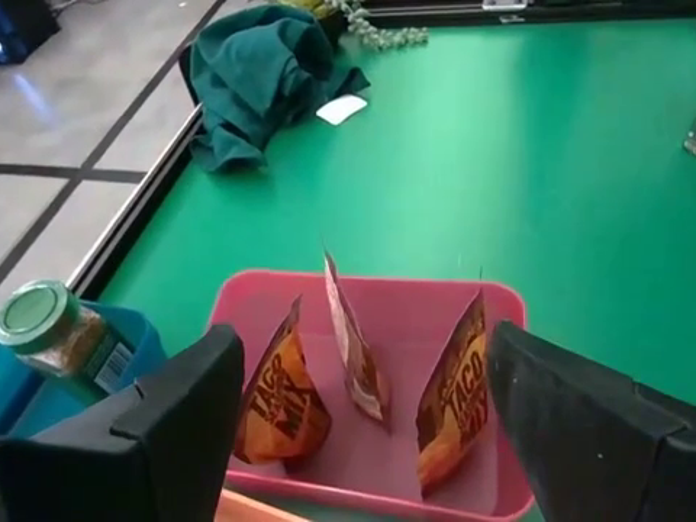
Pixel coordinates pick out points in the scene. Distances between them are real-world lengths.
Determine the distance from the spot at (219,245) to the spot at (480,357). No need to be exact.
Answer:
around 274 millimetres
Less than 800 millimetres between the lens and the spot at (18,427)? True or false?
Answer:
true
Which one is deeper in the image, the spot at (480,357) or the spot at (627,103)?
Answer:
the spot at (627,103)
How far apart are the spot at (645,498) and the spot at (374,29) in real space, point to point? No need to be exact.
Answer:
around 629 millimetres
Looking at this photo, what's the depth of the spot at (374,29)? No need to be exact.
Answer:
around 601 millimetres
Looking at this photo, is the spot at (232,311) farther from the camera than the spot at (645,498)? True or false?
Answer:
true
